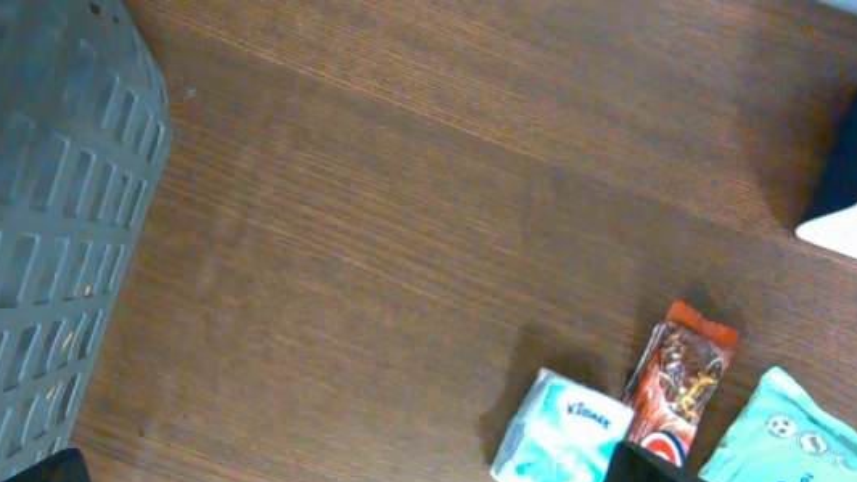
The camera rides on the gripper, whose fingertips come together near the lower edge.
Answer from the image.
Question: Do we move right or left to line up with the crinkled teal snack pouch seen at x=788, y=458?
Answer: For the crinkled teal snack pouch seen at x=788, y=458, it's right.

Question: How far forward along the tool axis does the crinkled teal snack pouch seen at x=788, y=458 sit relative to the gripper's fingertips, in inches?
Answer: About 6 in along the axis.

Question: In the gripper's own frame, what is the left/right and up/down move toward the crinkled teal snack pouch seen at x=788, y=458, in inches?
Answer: The sideways and vertical offset from the gripper's axis to the crinkled teal snack pouch seen at x=788, y=458 is 9 in right and 5 in down.

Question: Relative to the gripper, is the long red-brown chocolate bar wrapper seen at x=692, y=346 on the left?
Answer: No

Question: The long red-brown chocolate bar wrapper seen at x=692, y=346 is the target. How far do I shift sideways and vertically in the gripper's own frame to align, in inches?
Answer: The sideways and vertical offset from the gripper's axis to the long red-brown chocolate bar wrapper seen at x=692, y=346 is 8 in right and 3 in down.

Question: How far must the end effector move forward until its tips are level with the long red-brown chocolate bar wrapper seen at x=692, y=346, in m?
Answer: 0.18 m.

